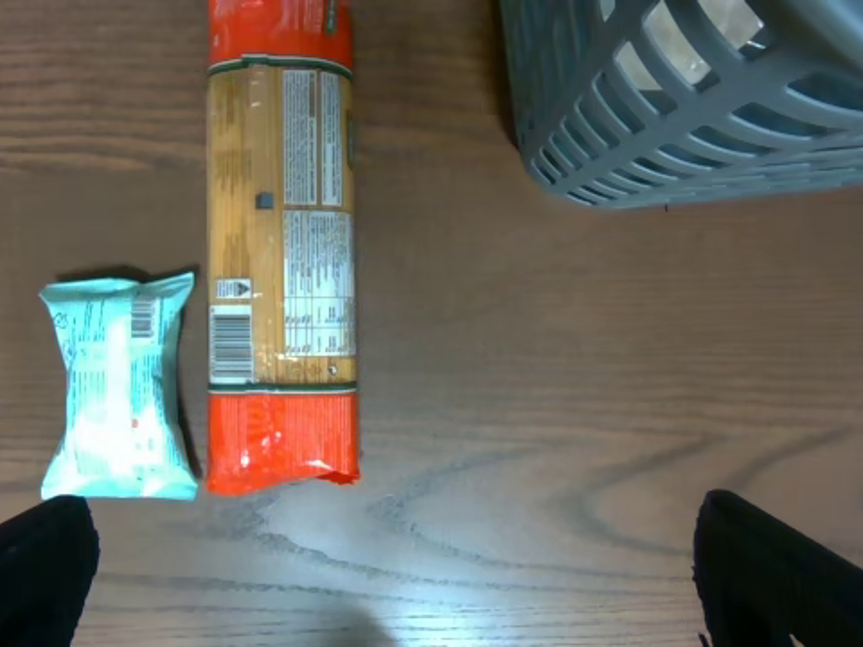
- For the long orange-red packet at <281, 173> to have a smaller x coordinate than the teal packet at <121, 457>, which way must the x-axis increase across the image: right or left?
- Left.
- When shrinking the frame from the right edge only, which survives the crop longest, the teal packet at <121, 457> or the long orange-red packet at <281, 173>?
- The teal packet.
